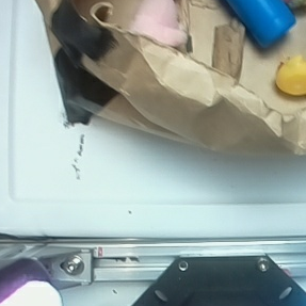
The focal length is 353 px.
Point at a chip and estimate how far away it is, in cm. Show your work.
Location: (229, 48)
Opposite edges: (213, 47), (242, 51)
Apparent size = √((242 - 213)² + (51 - 47)²) = 29 px
Real size ≈ 2.3 cm
Distance = focal length · real size / apparent size = 353 · 2.3 / 29 = 28.0 cm
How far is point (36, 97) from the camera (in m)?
0.283
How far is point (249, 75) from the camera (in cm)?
28.3
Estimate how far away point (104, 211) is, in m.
0.278
